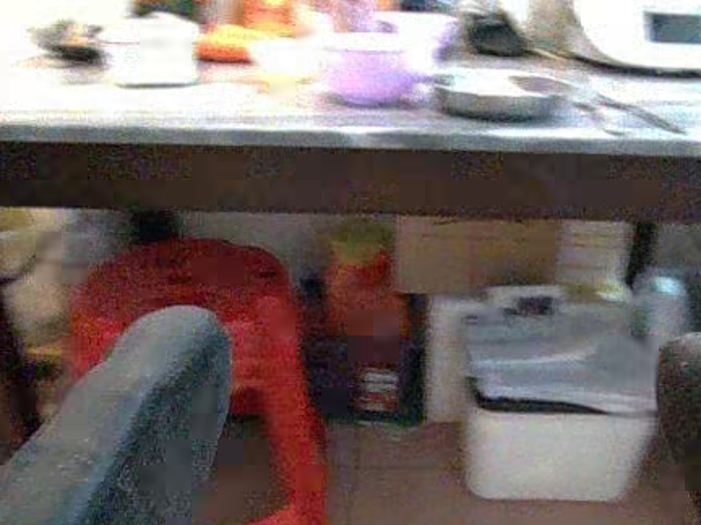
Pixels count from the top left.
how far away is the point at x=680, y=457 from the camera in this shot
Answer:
9.0 cm
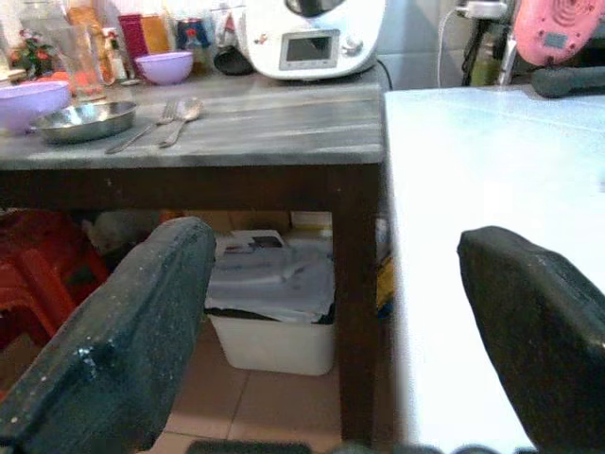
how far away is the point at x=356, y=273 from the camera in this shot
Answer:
55.8 cm
